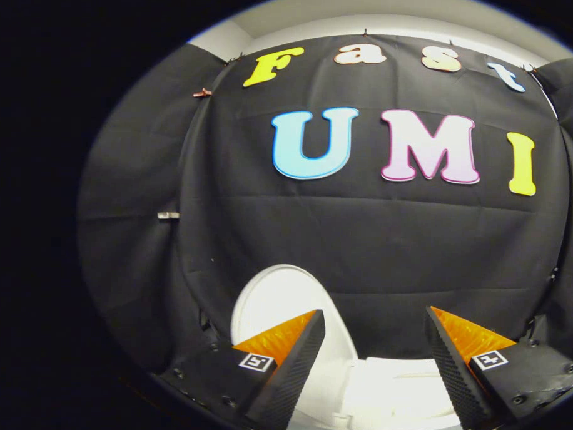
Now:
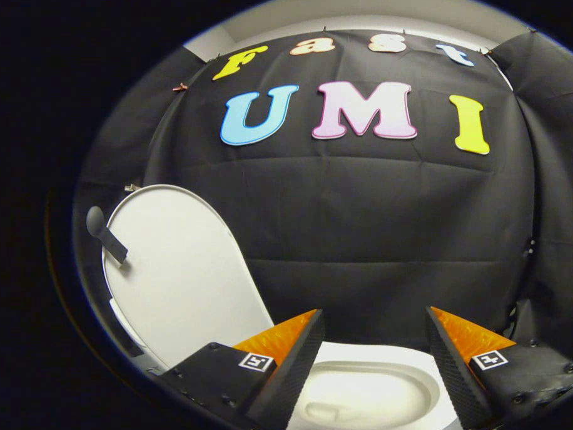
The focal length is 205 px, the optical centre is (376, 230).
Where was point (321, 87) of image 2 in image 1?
[384, 115]
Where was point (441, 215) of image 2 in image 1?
[490, 254]
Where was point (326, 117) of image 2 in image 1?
[394, 156]
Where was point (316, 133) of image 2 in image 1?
[386, 174]
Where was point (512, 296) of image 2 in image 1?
[531, 312]
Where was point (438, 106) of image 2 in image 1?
[496, 144]
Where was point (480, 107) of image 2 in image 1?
[531, 144]
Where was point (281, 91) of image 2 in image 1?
[339, 114]
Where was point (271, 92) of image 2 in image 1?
[326, 114]
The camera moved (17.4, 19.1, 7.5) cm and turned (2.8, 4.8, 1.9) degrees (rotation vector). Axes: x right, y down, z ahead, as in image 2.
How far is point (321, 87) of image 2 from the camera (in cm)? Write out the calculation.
Same point in image 1: (384, 115)
Lens distortion: too large to triangulate
Depth by eye ~ 59.4 cm
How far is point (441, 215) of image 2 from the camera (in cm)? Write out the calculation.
Same point in image 1: (490, 254)
Lens distortion: too large to triangulate
Depth by eye ~ 68.7 cm
